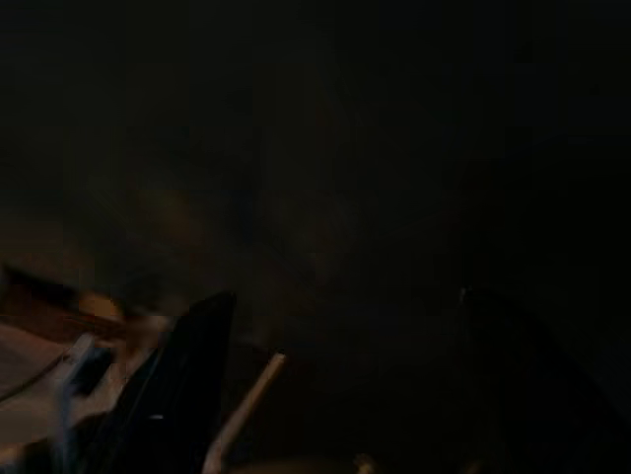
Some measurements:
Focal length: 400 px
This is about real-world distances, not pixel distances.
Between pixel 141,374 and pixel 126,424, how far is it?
1.1 cm
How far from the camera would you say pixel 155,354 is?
7.9 cm
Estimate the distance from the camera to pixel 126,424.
6.5 cm
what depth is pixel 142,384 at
7.1 cm
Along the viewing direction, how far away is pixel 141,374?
7.4 cm
